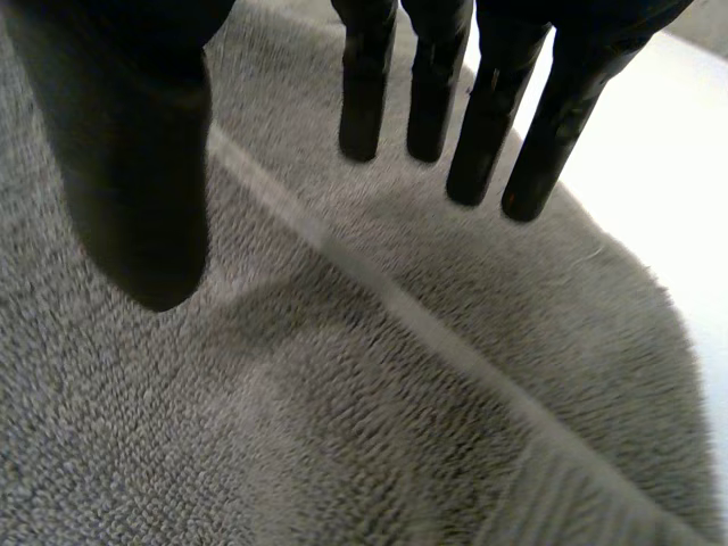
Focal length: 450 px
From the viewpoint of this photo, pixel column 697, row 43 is 50.4 centimetres away.
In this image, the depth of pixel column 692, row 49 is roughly 49.1 centimetres.
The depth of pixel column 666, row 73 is 44.1 centimetres.
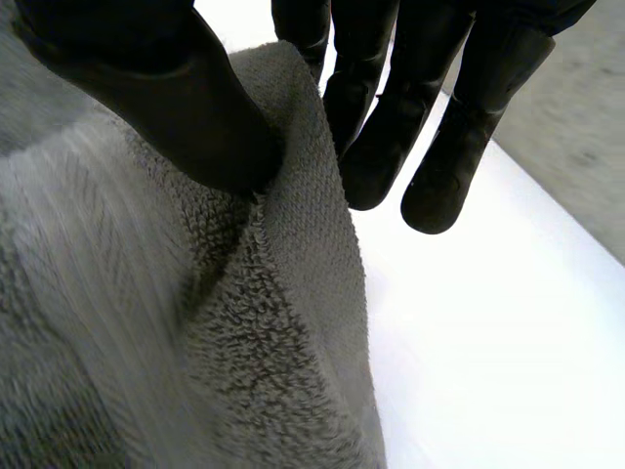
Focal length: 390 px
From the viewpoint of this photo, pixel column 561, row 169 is 60.1 centimetres away.
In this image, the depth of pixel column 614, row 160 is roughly 55.3 centimetres.
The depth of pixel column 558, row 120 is 58.9 centimetres.
